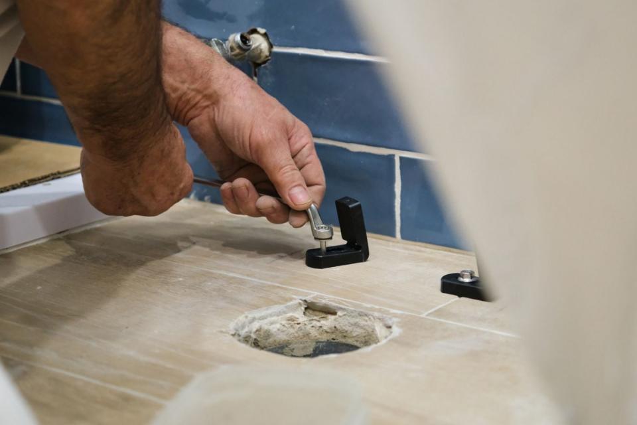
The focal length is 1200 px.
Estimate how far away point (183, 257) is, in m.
0.922
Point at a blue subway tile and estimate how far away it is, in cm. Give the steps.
Position in the image: (340, 183)
Opposite edges: (188, 161), (393, 191)
Apparent size = √((393 − 188)² + (191 − 161)²) = 207 px
Actual size ≈ 17.0 cm
Distance = focal length × actual size ÷ apparent size = 1200 × 17.0 ÷ 207 = 98.6 cm
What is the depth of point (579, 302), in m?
0.539
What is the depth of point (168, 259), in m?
0.917
